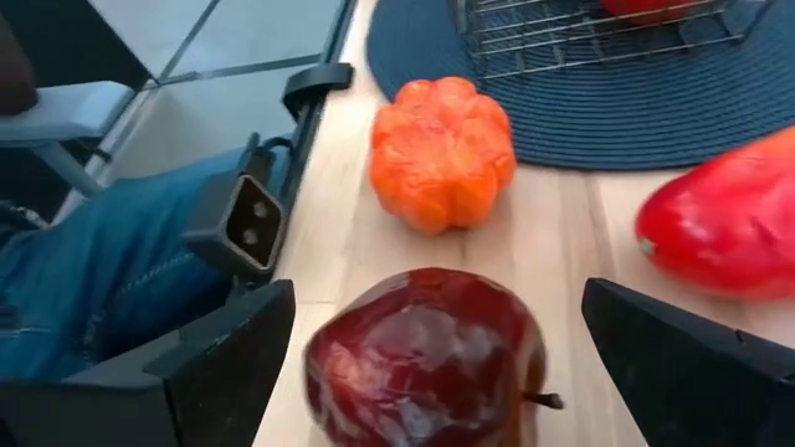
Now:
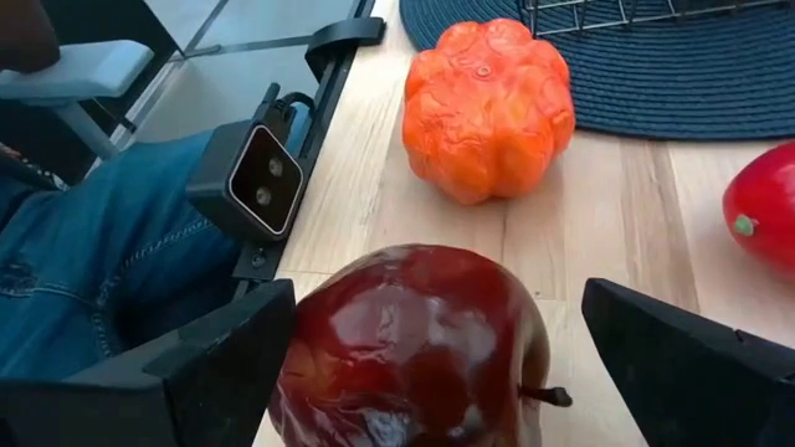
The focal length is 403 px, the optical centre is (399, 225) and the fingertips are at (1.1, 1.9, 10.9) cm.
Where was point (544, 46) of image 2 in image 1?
[485, 100]
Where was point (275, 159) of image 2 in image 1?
[259, 203]
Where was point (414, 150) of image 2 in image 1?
[381, 192]
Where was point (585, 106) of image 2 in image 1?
[528, 142]
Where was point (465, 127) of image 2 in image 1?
[422, 173]
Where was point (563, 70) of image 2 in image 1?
[502, 119]
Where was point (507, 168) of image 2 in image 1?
[459, 205]
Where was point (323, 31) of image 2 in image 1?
[298, 76]
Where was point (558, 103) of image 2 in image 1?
[498, 149]
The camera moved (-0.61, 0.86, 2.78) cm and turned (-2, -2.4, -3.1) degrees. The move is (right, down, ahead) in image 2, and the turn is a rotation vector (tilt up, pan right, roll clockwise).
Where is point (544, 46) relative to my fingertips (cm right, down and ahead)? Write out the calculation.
In image 1: (485, 100)
Lens distortion: small
Corrected for the turn = (485, 100) rotated by (2, 2.4, 3.1) degrees = (511, 88)
Disparity in y = 88 - 46 = 42 px
Pixels from centre = 88 - 225 = -137 px
Depth = (focal length * move down - pixels from centre * move ahead) / disparity = (403 * 0.86 - (-137) * 2.78) / 42 = (346.58 - (-380.86)) / 42 = 727.44 / 42 = 17.3 cm
Right of the camera = (x - centre x) * depth / focal length = (544 - 399) * 17.3 / 403 = 6.2 cm
Down from the camera = (y - centre y) * depth / focal length = (46 - 225) * 17.3 / 403 = -7.7 cm
From the fingertips = (right, down, depth) - fingertips = (6.2, -7.7, 17.3) - (1.1, 1.9, 10.9) = (5.1, -9.6, 6.4) cm
Would the fingertips close on that exact spot? no
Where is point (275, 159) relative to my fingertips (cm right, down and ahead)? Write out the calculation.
In image 1: (259, 203)
Lens distortion: small
Corrected for the turn = (259, 203) rotated by (2, 2.4, 3.1) degrees = (279, 182)
Disparity in y = 182 - 159 = 23 px
Pixels from centre = 182 - 225 = -43 px
Depth = (focal length * move down - pixels from centre * move ahead) / disparity = (403 * 0.86 - (-43) * 2.78) / 23 = (346.58 - (-119.54)) / 23 = 466.12 / 23 = 20.3 cm
Right of the camera = (x - centre x) * depth / focal length = (275 - 399) * 20.3 / 403 = -6.2 cm
Down from the camera = (y - centre y) * depth / focal length = (159 - 225) * 20.3 / 403 = -3.3 cm
From the fingertips = (right, down, depth) - fingertips = (-6.2, -3.3, 20.3) - (1.1, 1.9, 10.9) = (-7.3, -5.2, 9.4) cm
Would the fingertips close on that exact spot? no
